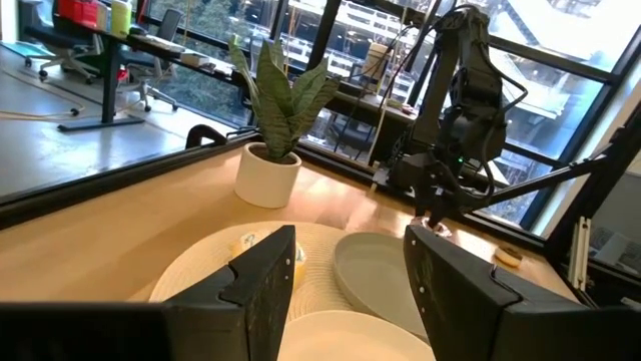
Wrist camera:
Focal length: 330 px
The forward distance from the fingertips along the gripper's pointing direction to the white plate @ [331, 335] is 121 millimetres.
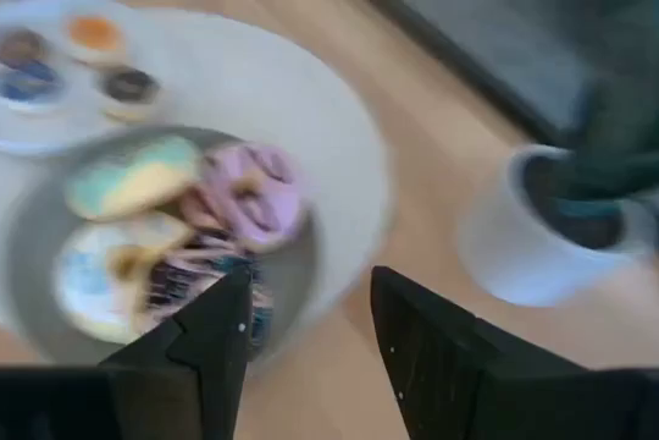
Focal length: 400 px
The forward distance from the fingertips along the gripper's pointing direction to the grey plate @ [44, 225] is 135 millimetres.
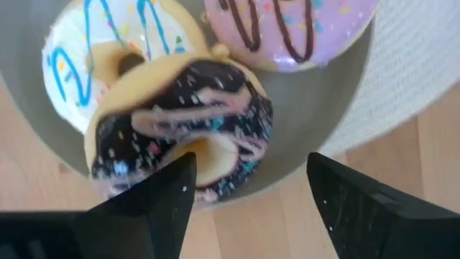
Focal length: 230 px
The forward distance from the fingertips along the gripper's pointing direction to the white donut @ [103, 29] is 17 millimetres.
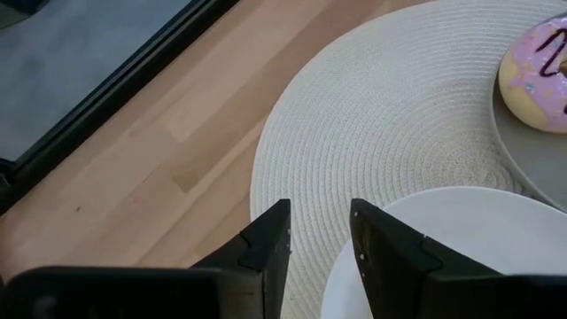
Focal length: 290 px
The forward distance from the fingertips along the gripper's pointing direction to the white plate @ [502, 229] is 75 millimetres.
